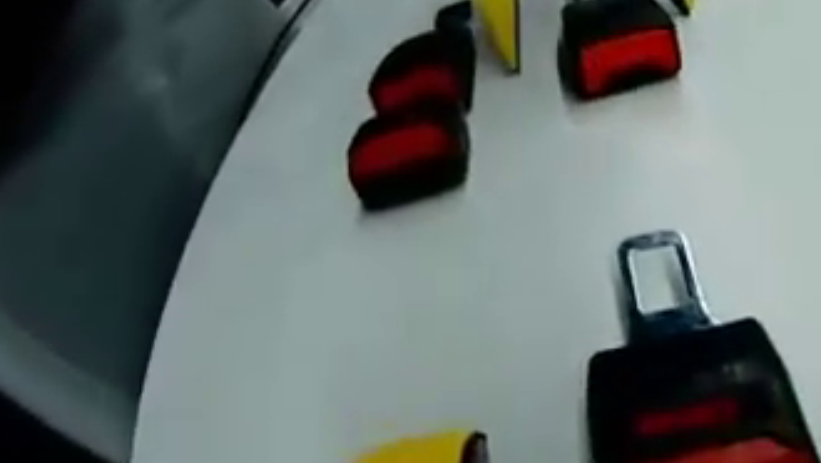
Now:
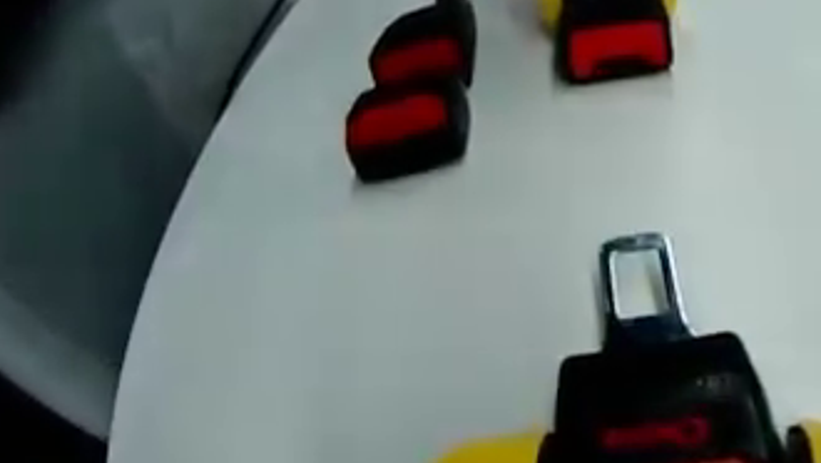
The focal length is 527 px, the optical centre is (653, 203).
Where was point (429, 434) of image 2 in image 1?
hidden
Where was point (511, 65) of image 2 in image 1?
[509, 88]
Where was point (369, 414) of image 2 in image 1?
[379, 441]
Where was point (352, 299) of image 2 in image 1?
[359, 329]
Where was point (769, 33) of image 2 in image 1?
[766, 40]
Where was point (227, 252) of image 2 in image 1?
[238, 285]
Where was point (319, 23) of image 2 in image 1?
[321, 53]
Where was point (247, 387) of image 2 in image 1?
[261, 417]
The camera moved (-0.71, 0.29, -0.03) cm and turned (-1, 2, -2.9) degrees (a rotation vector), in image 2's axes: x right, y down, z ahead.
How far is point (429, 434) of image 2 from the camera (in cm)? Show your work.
In image 1: hidden, so can't triangulate
Depth ≈ 12.7 cm
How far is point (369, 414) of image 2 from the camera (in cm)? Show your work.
In image 1: (379, 441)
Lens distortion: too large to triangulate
Depth ≈ 13.1 cm
